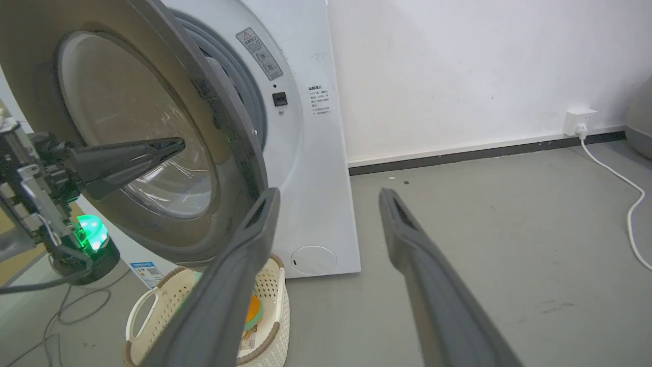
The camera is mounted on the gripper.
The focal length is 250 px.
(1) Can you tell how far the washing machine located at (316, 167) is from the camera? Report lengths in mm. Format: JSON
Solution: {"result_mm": 473}
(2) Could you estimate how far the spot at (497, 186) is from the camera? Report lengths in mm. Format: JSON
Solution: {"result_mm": 865}
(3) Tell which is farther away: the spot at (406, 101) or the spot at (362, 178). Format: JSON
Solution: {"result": "spot at (362, 178)"}
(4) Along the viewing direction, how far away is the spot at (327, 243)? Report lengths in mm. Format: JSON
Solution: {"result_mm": 580}
